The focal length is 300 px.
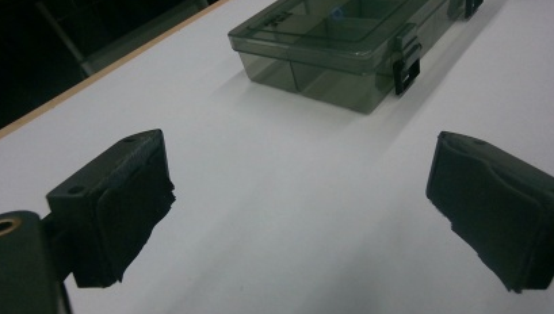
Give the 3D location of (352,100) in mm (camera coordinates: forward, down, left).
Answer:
(199, -38, -51)

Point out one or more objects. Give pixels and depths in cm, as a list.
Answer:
- box [343,39]: 18.5 cm

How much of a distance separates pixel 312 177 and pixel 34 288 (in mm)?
140

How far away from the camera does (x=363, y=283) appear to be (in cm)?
12.4

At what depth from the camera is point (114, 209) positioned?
0.226 feet

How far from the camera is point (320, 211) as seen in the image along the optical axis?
6.10 inches

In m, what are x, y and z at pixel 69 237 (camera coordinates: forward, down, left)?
(0.064, 0.018, 0.046)

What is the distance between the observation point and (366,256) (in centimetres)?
13.2

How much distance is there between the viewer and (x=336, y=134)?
0.194 m

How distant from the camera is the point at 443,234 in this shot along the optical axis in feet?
0.425

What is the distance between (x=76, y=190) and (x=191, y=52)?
340 mm

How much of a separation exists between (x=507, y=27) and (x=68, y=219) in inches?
11.93

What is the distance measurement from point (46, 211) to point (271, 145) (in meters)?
0.173

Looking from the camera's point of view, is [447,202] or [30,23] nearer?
[447,202]

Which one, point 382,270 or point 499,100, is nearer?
point 382,270

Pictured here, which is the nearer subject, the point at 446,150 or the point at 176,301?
the point at 446,150

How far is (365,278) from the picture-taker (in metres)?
0.126

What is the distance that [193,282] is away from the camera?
5.72 inches
